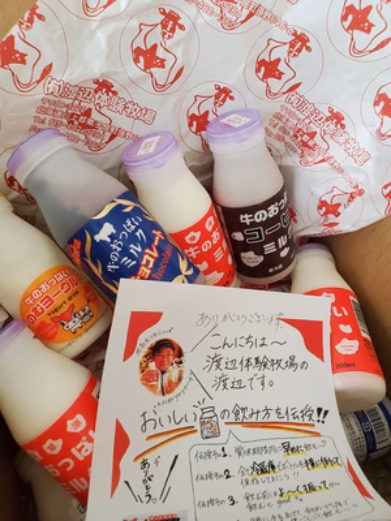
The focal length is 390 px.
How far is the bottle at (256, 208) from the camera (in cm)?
31.2
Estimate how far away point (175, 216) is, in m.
0.268
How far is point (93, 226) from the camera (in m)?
0.220
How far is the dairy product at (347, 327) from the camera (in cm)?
31.9
